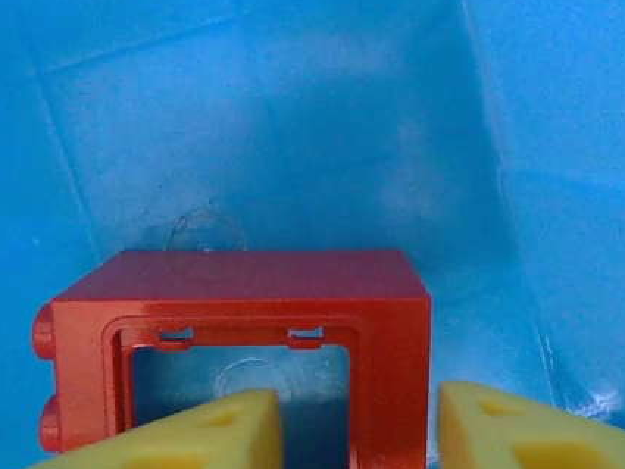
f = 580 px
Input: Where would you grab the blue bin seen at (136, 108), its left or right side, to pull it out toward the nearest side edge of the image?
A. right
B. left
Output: B
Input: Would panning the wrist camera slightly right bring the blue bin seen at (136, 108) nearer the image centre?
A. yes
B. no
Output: B
